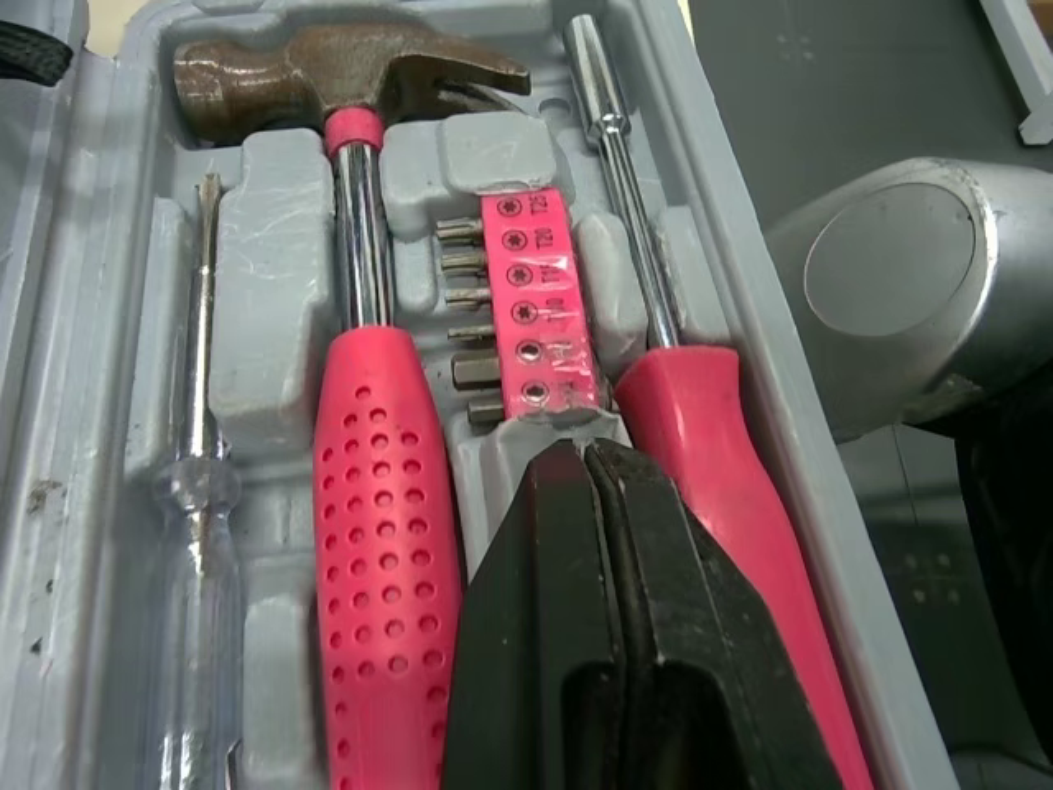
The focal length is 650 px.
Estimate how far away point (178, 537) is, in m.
0.098
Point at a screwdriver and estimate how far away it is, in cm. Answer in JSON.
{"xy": [678, 399], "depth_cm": 10.4}
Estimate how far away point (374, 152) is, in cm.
12.4
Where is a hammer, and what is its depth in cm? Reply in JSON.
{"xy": [341, 81], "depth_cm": 12.8}
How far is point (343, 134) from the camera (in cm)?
12.4
